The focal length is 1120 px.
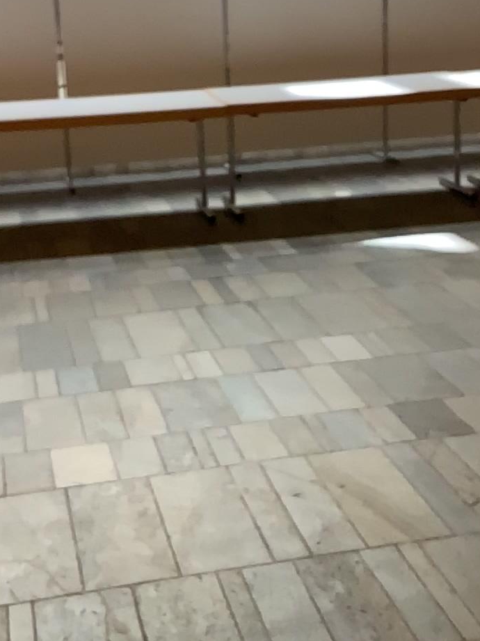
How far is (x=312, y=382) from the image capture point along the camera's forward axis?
13.8ft

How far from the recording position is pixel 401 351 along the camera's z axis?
448 cm

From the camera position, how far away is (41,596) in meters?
2.89

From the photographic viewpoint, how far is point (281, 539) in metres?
3.13

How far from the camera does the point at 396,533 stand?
314 centimetres

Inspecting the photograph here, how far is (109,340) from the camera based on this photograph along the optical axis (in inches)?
187

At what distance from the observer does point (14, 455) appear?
3.70m

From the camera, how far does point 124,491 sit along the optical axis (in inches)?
135
